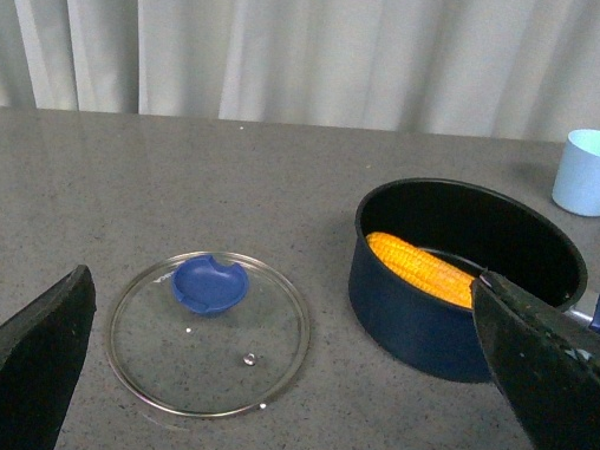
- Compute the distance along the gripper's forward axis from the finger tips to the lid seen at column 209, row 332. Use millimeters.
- Around 200 mm forward.
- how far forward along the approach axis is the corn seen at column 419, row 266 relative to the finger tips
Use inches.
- Still 8.9 in.
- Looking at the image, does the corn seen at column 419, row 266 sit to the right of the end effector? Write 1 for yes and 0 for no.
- 1
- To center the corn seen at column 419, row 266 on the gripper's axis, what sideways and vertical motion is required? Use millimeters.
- Shift 144 mm to the right and 183 mm down.
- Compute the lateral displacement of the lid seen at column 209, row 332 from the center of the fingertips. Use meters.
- Just about 0.030 m to the left.
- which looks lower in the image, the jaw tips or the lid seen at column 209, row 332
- The lid seen at column 209, row 332 is lower in the image.
